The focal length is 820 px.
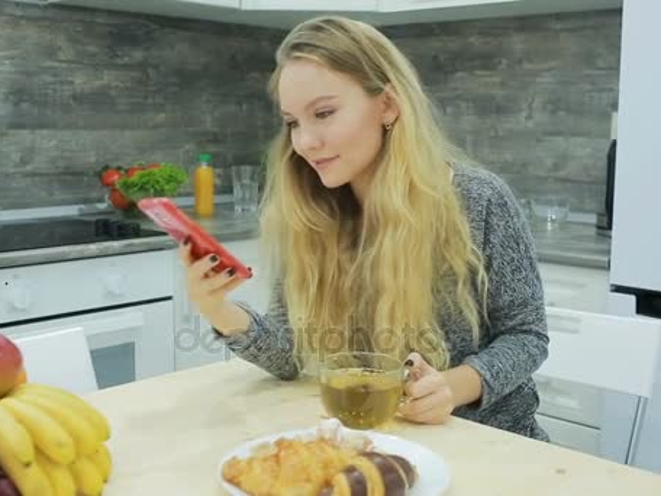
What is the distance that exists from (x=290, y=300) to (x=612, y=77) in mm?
1699

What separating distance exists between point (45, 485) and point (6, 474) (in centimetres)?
4

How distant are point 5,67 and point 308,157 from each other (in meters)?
1.69

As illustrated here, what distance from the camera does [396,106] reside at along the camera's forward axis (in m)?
1.33

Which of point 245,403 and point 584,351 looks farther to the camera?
point 584,351

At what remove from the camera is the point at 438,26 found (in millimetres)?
3074

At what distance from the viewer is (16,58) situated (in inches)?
103

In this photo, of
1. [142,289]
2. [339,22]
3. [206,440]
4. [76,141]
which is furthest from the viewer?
[76,141]

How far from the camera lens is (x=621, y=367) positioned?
1.42 metres

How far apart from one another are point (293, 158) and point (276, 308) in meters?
0.26

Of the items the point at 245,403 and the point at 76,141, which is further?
the point at 76,141

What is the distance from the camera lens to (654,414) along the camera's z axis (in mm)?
2020

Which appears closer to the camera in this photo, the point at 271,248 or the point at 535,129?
the point at 271,248

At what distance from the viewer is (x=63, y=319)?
86.0 inches

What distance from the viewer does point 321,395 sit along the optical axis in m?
1.16

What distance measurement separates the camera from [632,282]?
202cm

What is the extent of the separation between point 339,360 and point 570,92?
6.41 ft

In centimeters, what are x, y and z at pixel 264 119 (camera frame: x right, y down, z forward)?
(-27, -53, 338)

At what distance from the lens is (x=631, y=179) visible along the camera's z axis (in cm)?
199

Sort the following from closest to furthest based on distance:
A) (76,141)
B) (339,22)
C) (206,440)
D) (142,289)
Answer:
(206,440) < (339,22) < (142,289) < (76,141)

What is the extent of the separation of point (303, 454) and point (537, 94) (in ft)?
7.40

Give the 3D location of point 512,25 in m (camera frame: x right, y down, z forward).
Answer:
(0.63, -0.77, 2.87)

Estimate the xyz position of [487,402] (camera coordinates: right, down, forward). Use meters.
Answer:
(0.24, 0.23, 1.25)
